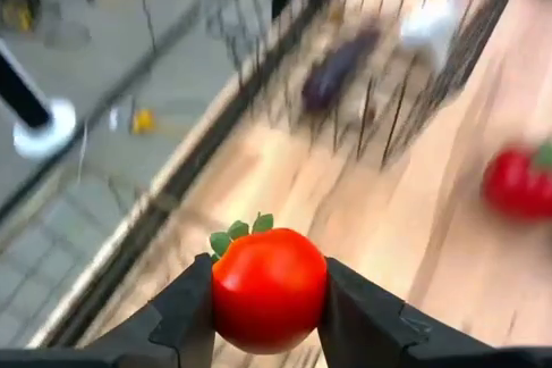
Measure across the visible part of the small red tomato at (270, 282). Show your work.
True size ~ 2.8 cm
Edges: (212, 285), (326, 281)
Size in pixels = sqrt((326 - 212)**2 + (285 - 281)**2) = 114 px
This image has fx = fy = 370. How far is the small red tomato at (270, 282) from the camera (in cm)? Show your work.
Depth = focal length * true size / size in pixels = 370 * 2.8 / 114 = 9.1 cm
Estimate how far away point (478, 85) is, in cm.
40.0
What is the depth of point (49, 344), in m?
0.314
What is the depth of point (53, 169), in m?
1.560
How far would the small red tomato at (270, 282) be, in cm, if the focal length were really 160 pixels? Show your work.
Depth = focal length * true size / size in pixels = 160 * 2.8 / 114 = 3.9 cm
